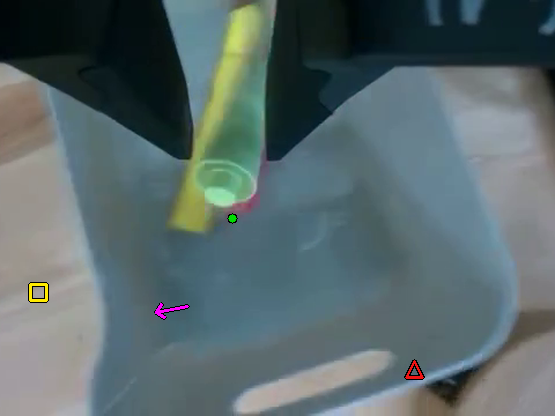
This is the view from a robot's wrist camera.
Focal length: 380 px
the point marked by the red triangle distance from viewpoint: 6 inches
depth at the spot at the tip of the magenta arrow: 7 inches
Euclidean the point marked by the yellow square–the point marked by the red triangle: 7 inches
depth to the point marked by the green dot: 8 inches
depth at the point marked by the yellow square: 7 inches
